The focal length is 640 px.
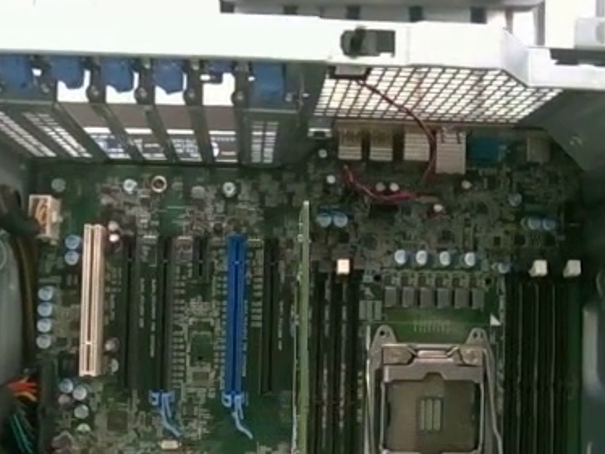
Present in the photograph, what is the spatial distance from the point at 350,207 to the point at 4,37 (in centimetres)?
21.5

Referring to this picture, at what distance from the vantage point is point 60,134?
0.319 m

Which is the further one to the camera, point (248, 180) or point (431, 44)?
point (248, 180)

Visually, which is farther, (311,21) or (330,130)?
(330,130)

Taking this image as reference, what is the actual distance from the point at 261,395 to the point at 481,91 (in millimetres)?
202

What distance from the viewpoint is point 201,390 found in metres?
0.364

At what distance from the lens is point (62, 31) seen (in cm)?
23.0

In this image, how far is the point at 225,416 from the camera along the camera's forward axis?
36.3cm

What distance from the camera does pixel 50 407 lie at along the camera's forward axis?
343 millimetres

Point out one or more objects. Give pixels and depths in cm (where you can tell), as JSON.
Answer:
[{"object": "ram", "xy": [306, 365]}, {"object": "CPU socket", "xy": [431, 416], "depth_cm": 37.0}]

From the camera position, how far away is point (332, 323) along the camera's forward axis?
1.227 ft

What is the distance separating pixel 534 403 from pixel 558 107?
0.172m

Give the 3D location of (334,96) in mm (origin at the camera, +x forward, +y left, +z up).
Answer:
(321, -15, 63)

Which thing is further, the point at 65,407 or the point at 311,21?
the point at 65,407

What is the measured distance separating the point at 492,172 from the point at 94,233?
23.9cm

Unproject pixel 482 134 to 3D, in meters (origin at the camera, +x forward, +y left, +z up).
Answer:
(0.375, -0.102, 0.052)

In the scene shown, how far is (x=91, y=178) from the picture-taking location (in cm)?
37.6

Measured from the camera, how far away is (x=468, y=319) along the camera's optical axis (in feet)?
1.254
